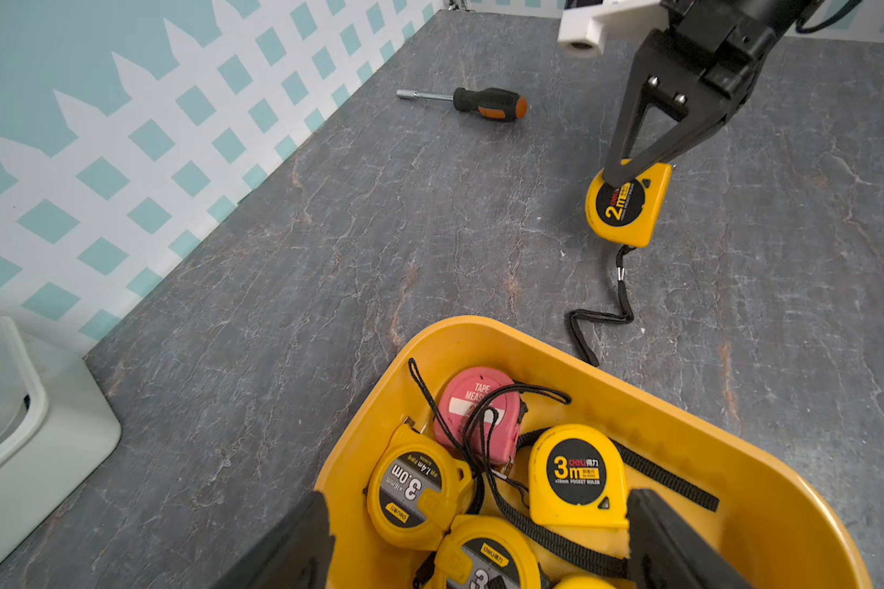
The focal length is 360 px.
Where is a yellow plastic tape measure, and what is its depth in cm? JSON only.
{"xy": [484, 551], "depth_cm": 19.5}
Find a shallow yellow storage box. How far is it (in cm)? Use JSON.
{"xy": [776, 531], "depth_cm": 17.9}
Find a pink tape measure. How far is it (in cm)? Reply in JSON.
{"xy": [476, 381], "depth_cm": 25.6}
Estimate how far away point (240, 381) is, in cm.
32.3
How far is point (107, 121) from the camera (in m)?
0.357
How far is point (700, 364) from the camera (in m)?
0.256
